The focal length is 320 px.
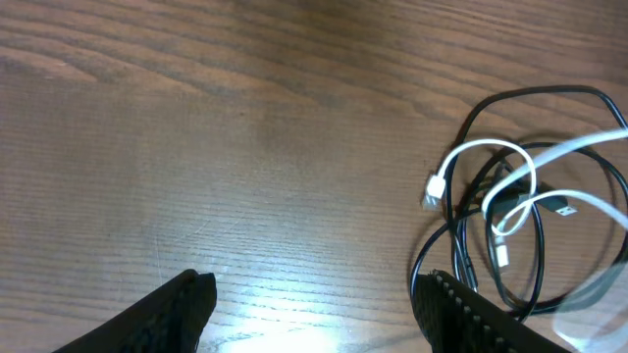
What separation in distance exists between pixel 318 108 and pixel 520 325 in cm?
20.7

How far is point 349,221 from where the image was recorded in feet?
0.854

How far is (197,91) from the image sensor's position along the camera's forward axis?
0.237 metres

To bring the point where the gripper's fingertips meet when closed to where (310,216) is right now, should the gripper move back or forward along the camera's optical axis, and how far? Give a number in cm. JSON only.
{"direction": "forward", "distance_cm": 16.0}

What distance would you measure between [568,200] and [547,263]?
6.1cm

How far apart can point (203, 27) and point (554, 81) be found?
0.972 ft

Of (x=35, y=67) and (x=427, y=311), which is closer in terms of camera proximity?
(x=427, y=311)

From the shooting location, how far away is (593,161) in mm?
288

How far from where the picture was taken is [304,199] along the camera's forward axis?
254 mm

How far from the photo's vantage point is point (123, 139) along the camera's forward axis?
23.2cm

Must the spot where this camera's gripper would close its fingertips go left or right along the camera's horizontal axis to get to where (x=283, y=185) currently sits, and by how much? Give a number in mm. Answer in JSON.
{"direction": "left", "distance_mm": 25}

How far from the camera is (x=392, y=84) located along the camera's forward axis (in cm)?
25.6

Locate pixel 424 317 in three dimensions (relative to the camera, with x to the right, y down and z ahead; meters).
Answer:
(0.034, 0.045, 0.101)

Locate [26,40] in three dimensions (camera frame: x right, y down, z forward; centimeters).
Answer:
(-20.0, -9.4, 21.9)

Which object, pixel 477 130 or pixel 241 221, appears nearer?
pixel 241 221

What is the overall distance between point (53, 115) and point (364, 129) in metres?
0.228

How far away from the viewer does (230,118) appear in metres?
0.241

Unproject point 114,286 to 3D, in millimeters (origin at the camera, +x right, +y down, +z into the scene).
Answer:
(-153, 83, 239)

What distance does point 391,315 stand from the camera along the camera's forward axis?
272 mm

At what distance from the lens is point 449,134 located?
26.6cm

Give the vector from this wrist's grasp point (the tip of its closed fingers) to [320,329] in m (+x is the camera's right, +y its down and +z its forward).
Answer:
(0.004, 0.094, 0.169)

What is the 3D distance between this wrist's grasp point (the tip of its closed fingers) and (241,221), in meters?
0.164

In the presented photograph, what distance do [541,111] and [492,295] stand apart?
16.9cm

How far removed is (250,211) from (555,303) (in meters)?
0.292

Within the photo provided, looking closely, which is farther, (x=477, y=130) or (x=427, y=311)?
(x=477, y=130)
